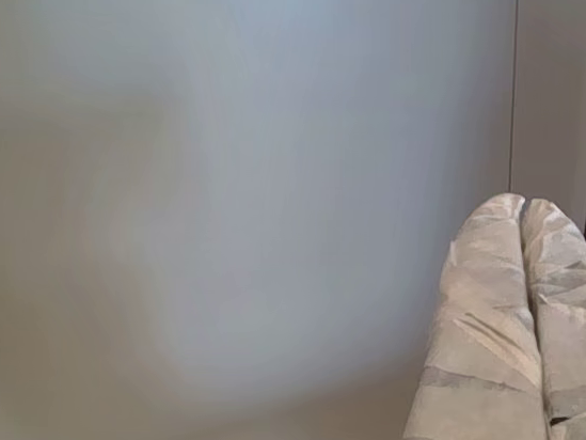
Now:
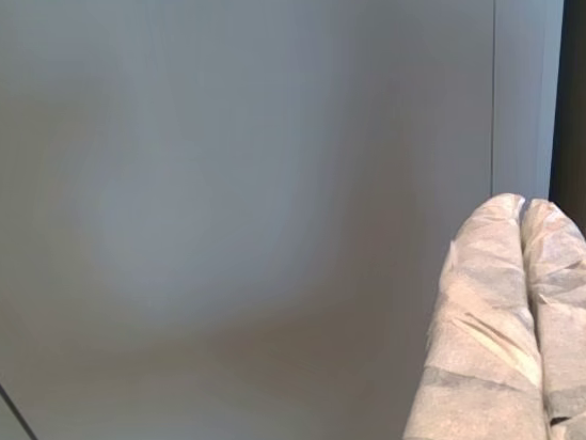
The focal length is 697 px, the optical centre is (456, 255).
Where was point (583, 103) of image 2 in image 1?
out of view
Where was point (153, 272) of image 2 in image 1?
out of view
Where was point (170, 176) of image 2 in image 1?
[71, 356]
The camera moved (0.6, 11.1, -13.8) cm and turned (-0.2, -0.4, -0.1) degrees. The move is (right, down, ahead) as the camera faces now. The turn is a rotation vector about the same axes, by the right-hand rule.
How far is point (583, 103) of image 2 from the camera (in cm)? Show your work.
Same point in image 1: out of view, so can't triangulate
Depth ≈ 66.0 cm
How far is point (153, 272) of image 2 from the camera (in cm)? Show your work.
Same point in image 1: out of view, so can't triangulate
Depth ≈ 55.6 cm
